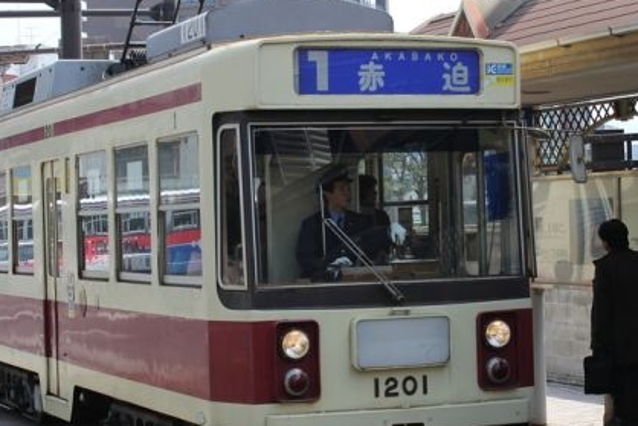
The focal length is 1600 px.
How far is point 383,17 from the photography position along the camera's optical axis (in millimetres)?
11122

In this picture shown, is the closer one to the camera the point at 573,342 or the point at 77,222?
the point at 77,222

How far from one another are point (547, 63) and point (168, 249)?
3.54 metres

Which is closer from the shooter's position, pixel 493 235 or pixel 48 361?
pixel 493 235

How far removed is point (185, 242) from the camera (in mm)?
10009

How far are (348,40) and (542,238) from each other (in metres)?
5.83

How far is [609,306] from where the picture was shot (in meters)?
12.0

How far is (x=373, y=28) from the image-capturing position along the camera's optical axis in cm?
1107

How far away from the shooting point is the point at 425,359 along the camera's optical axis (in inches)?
374

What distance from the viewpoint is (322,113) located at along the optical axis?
31.0ft

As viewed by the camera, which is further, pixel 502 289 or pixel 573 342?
pixel 573 342

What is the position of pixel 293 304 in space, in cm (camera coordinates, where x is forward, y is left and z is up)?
(927, 15, -53)

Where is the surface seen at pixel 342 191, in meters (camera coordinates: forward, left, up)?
(9.43, -0.14, 0.13)

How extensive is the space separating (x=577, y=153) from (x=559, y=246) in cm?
310

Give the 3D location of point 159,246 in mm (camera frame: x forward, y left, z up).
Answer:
(10487, 1041, -219)

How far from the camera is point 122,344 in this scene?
1130 cm

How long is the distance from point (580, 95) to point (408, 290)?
17.3 ft

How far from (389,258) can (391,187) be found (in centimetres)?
43

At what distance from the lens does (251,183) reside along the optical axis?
928 cm

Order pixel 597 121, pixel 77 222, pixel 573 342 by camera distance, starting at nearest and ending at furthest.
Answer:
pixel 77 222 → pixel 597 121 → pixel 573 342

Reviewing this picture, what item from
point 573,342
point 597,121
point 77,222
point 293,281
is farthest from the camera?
point 573,342

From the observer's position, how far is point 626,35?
36.9 feet

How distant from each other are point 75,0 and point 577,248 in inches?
398
